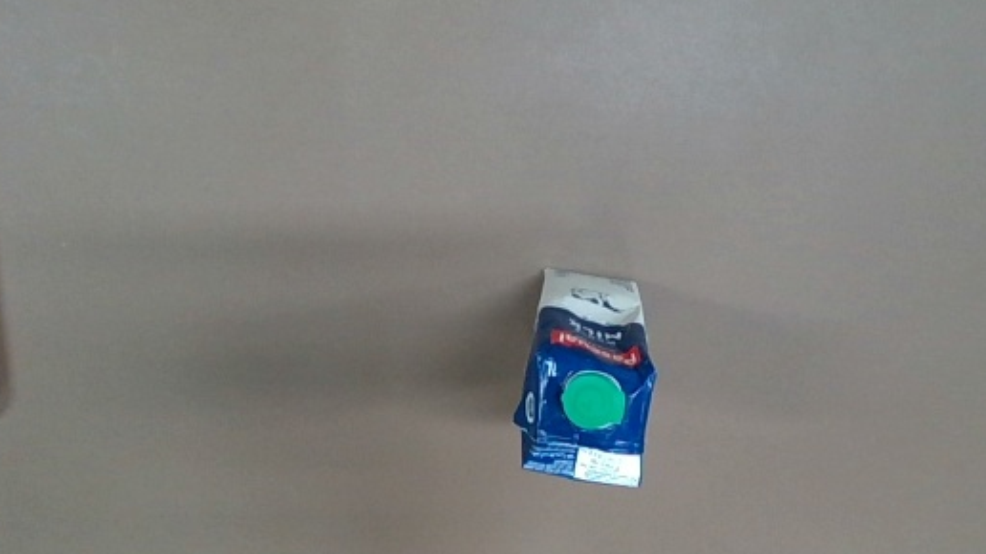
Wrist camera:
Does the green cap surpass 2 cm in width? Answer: yes
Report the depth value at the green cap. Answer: 40.7 cm from the camera.
